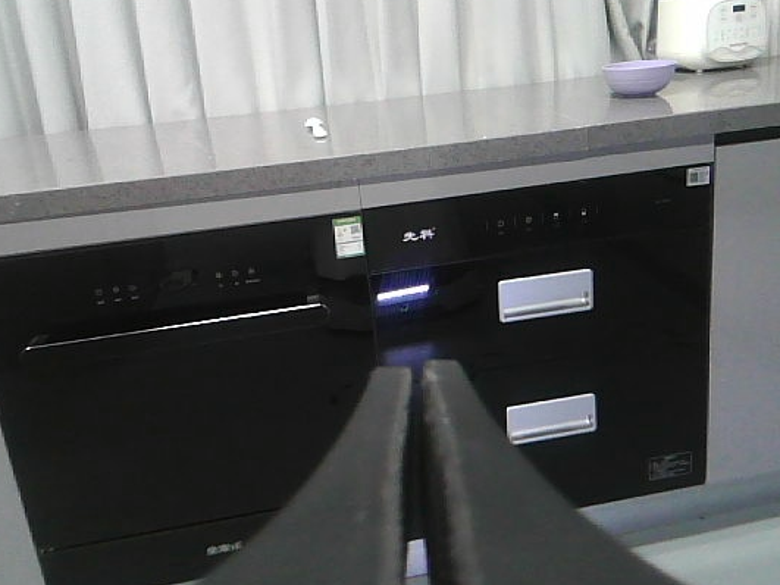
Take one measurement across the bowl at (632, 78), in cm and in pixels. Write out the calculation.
Real size ≈ 12.0 cm
Endpoints: (606, 80), (672, 76)
Size in pixels = √((672 − 606)² + (80 − 76)²) = 66 px
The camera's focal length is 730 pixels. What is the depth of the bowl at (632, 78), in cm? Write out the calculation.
Depth = focal length × real size / size in pixels = 730 × 12.0 / 66 = 132.7 cm
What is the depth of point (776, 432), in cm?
139.7
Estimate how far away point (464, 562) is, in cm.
6.2
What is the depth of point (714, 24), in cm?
158.7
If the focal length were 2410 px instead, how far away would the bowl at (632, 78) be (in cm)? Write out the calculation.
Depth = focal length × real size / size in pixels = 2410 × 12.0 / 66 = 438.2 cm
